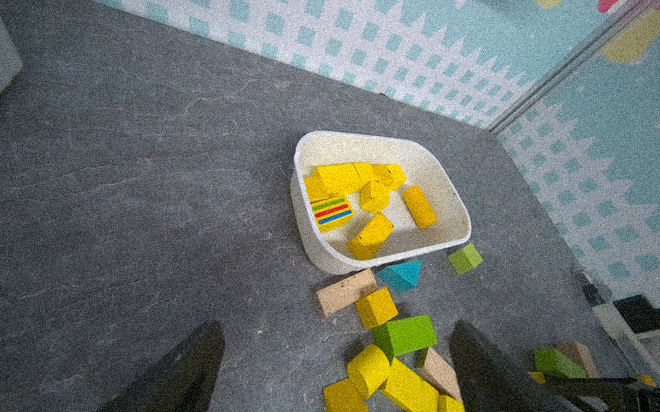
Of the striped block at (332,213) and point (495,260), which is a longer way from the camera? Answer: point (495,260)
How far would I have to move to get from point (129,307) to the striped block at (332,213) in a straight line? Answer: approx. 196 mm
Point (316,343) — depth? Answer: approx. 236 mm
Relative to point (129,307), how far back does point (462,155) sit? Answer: approx. 375 mm
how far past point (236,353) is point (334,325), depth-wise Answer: approx. 45 mm
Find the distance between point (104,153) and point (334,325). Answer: approx. 283 mm
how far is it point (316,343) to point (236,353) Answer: approx. 73 mm
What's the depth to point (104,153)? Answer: approx. 242 mm
